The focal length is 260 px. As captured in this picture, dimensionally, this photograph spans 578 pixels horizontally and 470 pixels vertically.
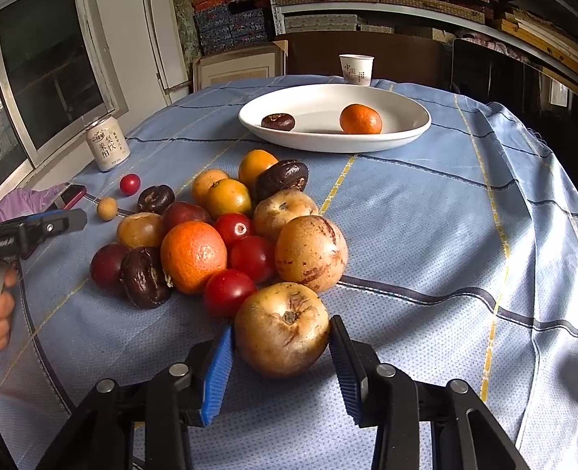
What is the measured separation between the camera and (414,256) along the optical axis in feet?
0.54

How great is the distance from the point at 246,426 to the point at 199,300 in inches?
3.41

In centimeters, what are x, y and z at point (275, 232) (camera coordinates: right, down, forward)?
(-0.9, -0.2, 16.3)

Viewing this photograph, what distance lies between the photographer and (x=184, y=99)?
1.948 ft

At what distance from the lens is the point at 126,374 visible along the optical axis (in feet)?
0.37

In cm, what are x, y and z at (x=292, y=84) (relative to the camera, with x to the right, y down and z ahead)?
(0.9, -37.9, 56.1)

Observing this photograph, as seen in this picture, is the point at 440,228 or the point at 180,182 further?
the point at 180,182

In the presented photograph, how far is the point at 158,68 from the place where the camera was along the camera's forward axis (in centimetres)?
118.5

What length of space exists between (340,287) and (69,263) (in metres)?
0.27

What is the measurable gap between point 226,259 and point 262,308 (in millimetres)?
54

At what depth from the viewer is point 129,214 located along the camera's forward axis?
0.25 m

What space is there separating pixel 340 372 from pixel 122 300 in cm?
16.2

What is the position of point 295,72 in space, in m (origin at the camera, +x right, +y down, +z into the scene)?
(0.042, -0.907, 1.220)

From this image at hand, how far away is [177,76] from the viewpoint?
4.383ft

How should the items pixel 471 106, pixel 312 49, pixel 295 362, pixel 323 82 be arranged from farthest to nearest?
pixel 312 49
pixel 323 82
pixel 471 106
pixel 295 362

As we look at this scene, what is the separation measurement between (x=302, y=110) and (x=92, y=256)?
35.7 centimetres

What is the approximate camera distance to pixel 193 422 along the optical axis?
56 millimetres

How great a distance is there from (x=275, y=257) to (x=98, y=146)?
0.39m

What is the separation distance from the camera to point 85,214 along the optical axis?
169mm

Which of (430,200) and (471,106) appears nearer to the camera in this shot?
(430,200)

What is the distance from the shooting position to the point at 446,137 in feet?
0.99

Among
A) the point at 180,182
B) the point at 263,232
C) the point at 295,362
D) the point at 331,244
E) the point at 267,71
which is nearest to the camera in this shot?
the point at 295,362
